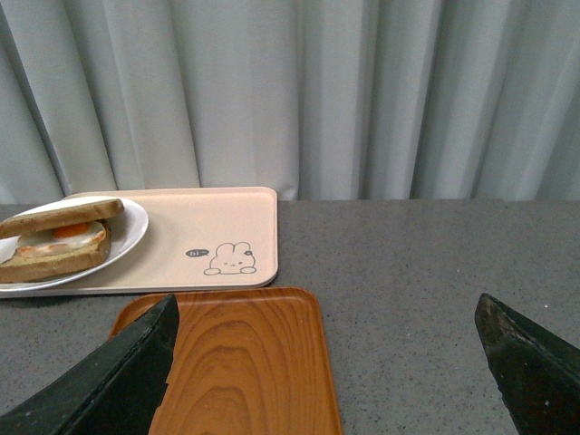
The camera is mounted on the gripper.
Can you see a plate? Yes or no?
yes
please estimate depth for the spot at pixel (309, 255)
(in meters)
0.51 metres
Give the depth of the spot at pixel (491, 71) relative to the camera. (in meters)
0.56 metres
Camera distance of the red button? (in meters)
no red button in this image
